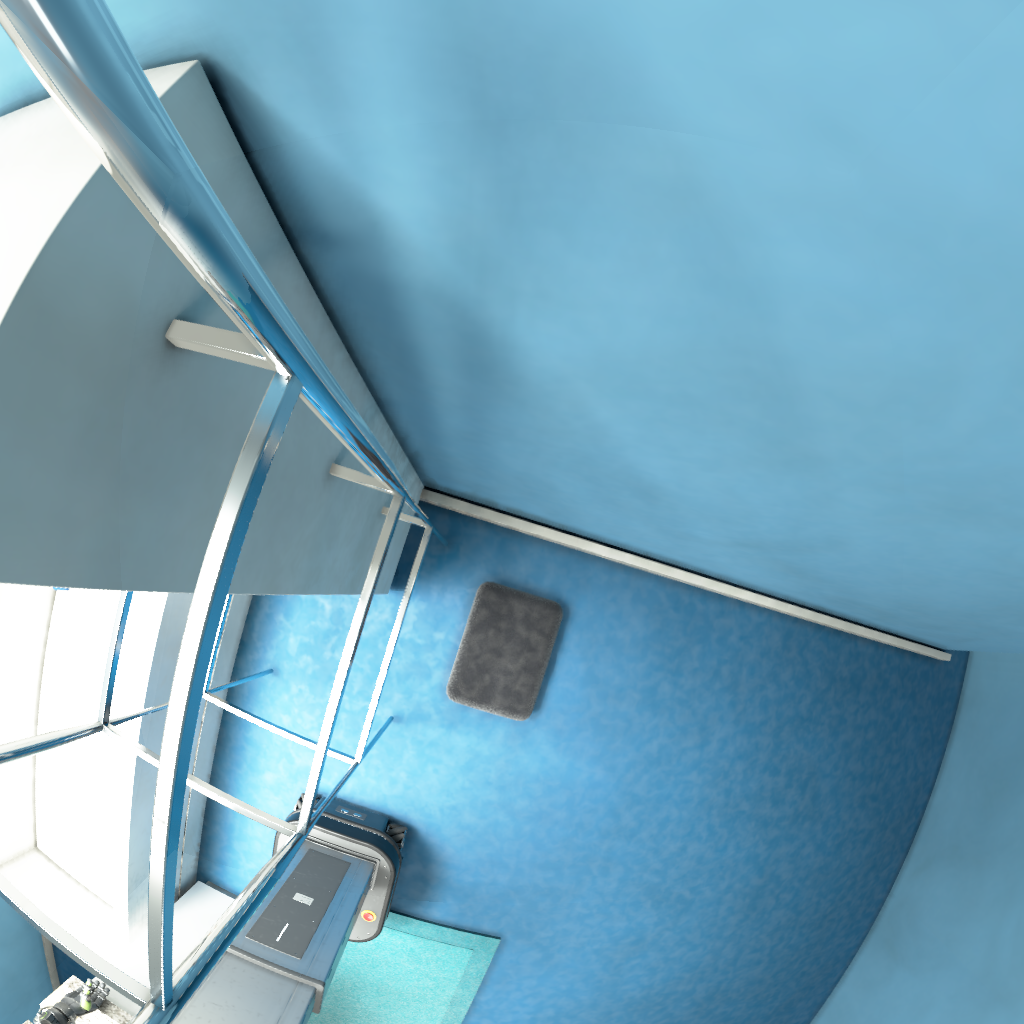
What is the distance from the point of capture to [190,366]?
1.128 ft

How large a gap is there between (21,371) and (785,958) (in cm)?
283.3

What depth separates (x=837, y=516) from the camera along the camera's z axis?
0.691 m

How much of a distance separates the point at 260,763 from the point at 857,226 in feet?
6.361

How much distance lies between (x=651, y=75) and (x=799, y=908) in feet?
8.396

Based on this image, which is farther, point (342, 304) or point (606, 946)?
point (606, 946)

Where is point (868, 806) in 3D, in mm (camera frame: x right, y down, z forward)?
(1527, 1261, 1493)

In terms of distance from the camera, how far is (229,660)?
1447 mm

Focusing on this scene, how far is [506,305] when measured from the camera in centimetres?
46.0

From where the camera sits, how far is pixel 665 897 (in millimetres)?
1417

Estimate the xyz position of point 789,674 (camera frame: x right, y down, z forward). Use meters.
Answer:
(1.018, 0.596, 1.574)

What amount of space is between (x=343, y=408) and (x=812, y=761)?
79.51 inches

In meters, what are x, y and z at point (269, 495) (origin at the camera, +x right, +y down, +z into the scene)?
(-0.299, -0.020, 0.566)

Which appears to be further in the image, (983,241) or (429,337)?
(429,337)

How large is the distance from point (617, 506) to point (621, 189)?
0.866 meters

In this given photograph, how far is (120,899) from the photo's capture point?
860 mm

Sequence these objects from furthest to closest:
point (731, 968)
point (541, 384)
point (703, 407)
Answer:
point (731, 968) → point (541, 384) → point (703, 407)

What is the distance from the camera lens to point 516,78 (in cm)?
20.7

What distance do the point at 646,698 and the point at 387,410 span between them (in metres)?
1.231

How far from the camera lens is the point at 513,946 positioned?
1.361 meters

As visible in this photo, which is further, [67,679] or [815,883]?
[815,883]

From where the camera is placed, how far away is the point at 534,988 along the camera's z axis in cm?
132.4

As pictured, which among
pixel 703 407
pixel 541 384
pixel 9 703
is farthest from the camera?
pixel 9 703
